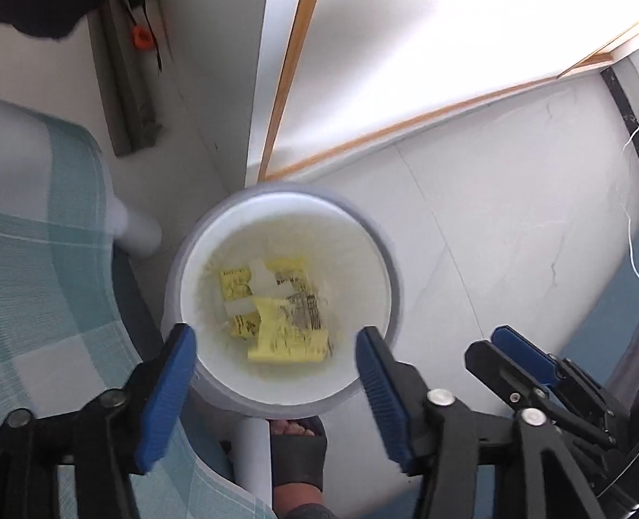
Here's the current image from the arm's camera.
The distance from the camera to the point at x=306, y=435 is 18.0 inches.
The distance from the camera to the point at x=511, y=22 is 8.7 inches.
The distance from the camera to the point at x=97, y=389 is 5.8 inches.
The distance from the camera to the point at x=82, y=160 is 7.8 inches.
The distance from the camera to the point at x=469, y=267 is 24.1 inches.
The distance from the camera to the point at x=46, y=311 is 5.0 inches.
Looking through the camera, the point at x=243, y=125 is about 9.2 inches away.
